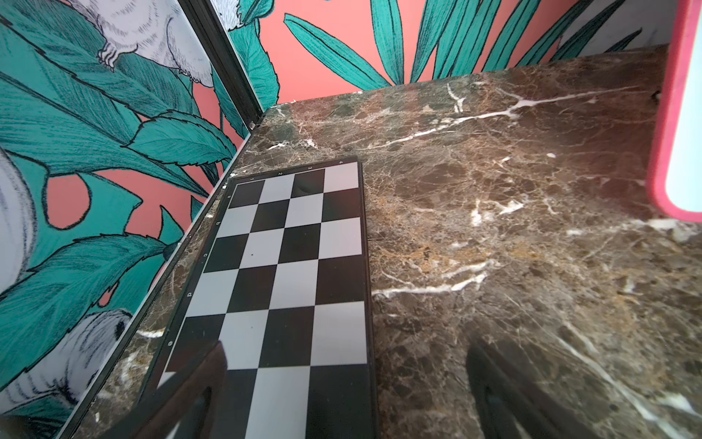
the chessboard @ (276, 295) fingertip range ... 8.7 cm.
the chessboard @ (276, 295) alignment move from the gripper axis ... 4.7 cm left, 3.4 cm down.
